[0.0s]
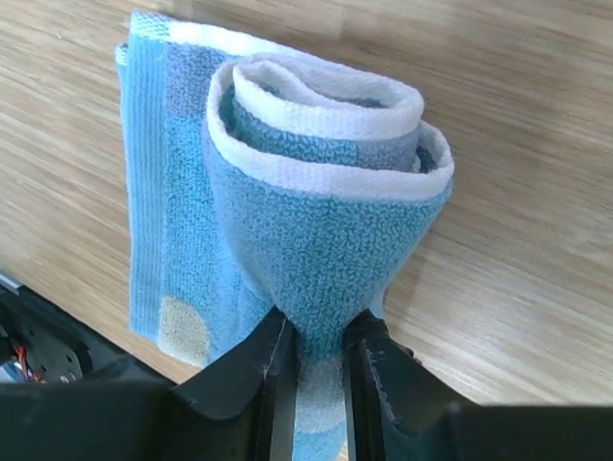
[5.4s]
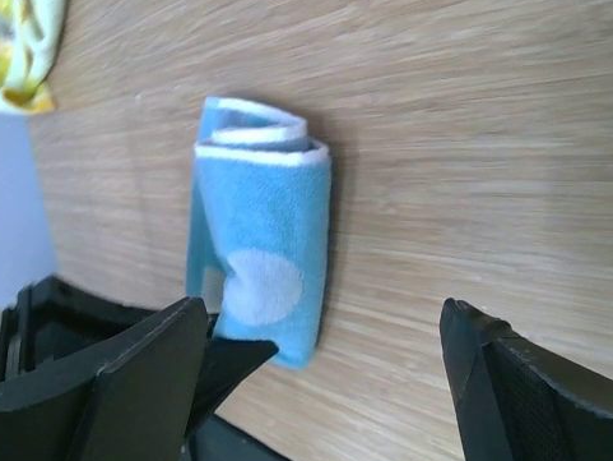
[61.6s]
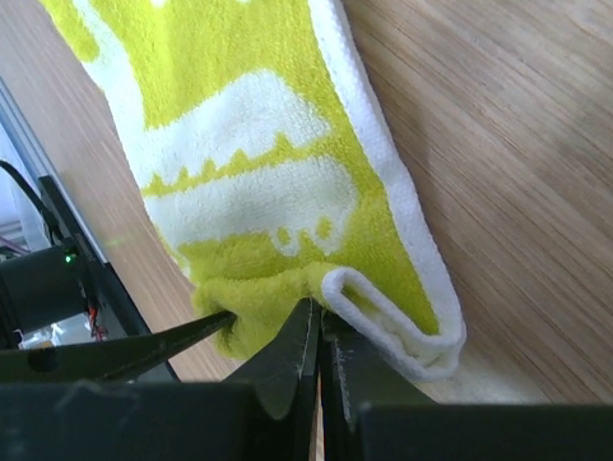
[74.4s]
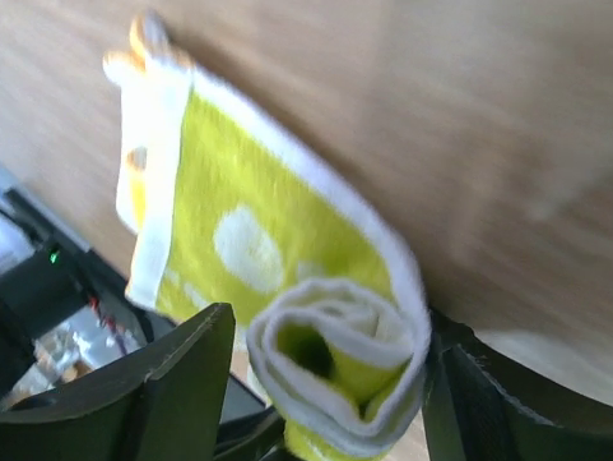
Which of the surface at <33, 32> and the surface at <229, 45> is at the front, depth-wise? The surface at <229, 45>.
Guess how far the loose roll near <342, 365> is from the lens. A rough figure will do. 13 centimeters.
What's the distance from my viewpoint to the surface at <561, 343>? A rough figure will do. 12 centimeters.
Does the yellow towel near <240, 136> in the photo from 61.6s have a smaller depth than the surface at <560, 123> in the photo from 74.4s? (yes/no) No.
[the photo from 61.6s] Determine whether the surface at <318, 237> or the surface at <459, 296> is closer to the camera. The surface at <459, 296>.
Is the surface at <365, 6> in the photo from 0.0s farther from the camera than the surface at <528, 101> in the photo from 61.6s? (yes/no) Yes.
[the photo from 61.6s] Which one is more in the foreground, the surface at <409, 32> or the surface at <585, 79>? The surface at <585, 79>.
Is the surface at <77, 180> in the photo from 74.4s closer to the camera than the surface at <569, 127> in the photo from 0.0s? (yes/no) No.
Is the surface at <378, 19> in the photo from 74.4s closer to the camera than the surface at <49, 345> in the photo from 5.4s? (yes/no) Yes.
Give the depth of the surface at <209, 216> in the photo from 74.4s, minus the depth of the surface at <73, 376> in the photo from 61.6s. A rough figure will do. 3 centimeters.
